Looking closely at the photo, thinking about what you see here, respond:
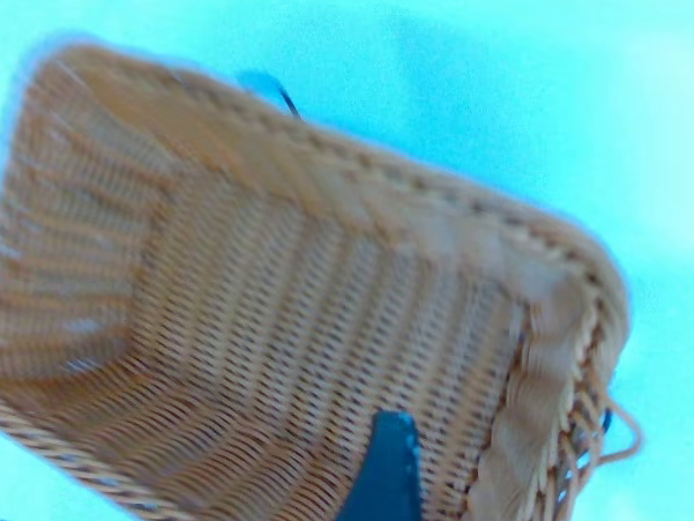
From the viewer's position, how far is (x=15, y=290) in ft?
1.314

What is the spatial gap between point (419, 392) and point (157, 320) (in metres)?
0.178

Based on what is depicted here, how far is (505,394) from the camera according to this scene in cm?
40.0

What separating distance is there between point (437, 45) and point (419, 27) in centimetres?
1.6

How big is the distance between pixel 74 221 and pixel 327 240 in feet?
0.491

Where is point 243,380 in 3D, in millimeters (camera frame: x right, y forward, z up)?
(-65, 441, -76)

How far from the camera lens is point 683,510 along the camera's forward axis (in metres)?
0.384

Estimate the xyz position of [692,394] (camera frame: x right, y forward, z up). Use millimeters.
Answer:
(186, 383, -72)

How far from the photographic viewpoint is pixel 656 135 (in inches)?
15.22

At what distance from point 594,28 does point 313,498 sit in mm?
307

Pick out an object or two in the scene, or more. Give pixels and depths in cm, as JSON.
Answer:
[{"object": "brown basket", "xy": [265, 320], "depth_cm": 43.8}]

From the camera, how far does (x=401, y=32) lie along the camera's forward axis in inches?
16.95

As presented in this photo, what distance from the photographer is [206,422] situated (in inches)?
16.79

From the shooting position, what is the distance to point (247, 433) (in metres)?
0.427

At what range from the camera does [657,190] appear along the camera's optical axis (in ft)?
1.269
